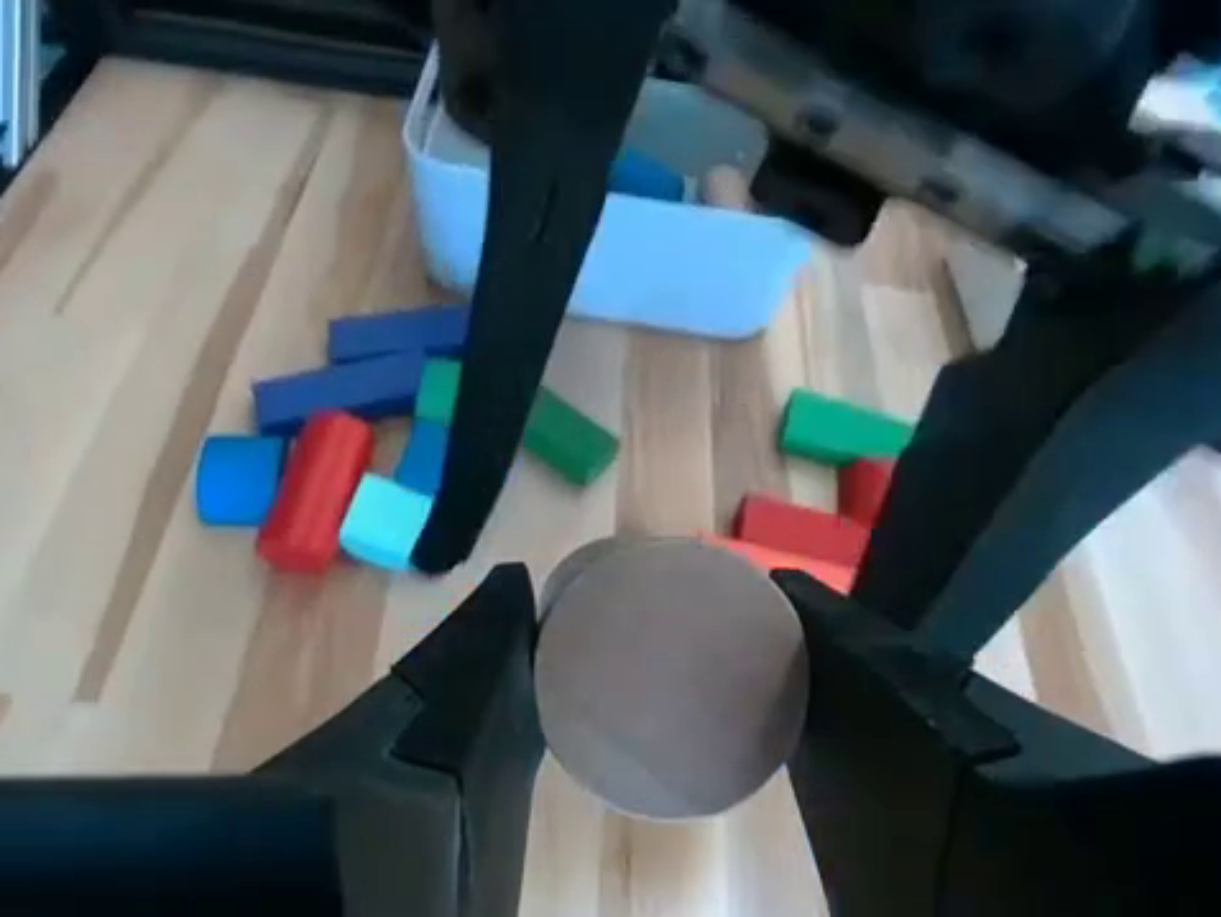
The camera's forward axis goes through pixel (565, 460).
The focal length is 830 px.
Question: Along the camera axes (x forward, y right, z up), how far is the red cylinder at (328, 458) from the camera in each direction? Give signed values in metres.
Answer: (0.326, -0.097, 0.001)

